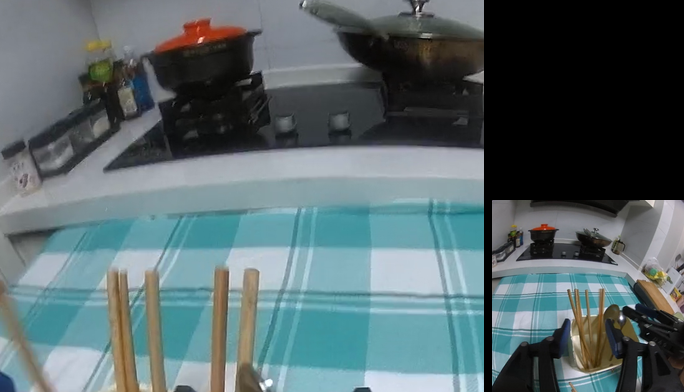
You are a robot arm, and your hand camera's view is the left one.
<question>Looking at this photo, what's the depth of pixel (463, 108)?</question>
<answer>Pixel (463, 108) sits about 23.4 in away.</answer>
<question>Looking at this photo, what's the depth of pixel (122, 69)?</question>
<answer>Pixel (122, 69) sits about 38.3 in away.</answer>
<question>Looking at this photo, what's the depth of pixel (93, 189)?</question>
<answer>Pixel (93, 189) sits about 24.6 in away.</answer>
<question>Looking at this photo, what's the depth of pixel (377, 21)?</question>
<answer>Pixel (377, 21) sits about 23.7 in away.</answer>
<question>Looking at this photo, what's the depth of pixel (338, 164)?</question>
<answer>Pixel (338, 164) sits about 19.8 in away.</answer>
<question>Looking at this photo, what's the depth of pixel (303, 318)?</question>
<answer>Pixel (303, 318) sits about 13.6 in away.</answer>
